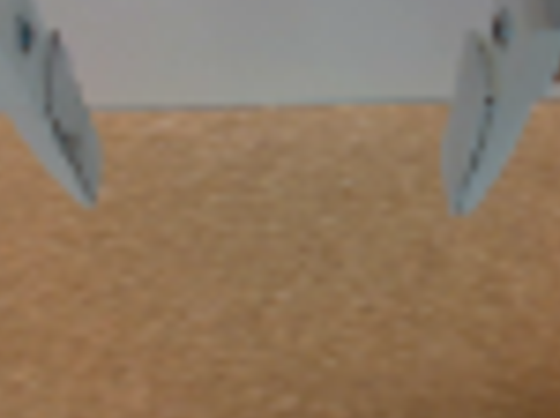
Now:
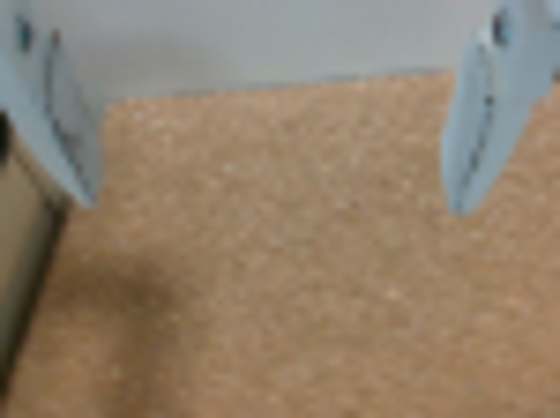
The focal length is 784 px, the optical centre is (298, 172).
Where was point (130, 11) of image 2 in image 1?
out of view
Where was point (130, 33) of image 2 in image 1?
out of view
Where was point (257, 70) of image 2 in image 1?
out of view
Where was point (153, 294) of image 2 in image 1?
out of view
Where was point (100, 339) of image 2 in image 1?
out of view
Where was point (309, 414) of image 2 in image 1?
out of view
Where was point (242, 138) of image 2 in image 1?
out of view
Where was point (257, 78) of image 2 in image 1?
out of view
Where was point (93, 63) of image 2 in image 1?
out of view
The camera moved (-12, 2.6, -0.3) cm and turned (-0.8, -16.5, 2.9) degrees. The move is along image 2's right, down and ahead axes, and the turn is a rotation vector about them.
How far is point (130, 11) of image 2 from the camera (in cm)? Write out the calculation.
Match in image 1: out of view, so can't triangulate
Depth by eye ≈ 48.9 cm
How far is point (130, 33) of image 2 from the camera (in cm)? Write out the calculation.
Match in image 1: out of view, so can't triangulate
Depth by eye ≈ 50.2 cm
